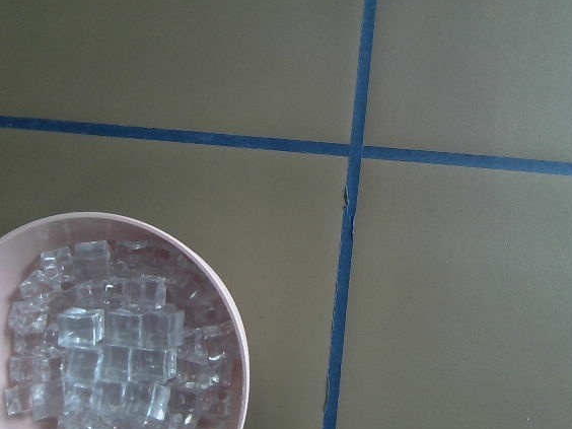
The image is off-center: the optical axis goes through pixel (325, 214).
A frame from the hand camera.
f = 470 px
Query: position of the ice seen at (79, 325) wrt camera, x forward, y right, z down, units millimetres?
Result: 320, -168, 76
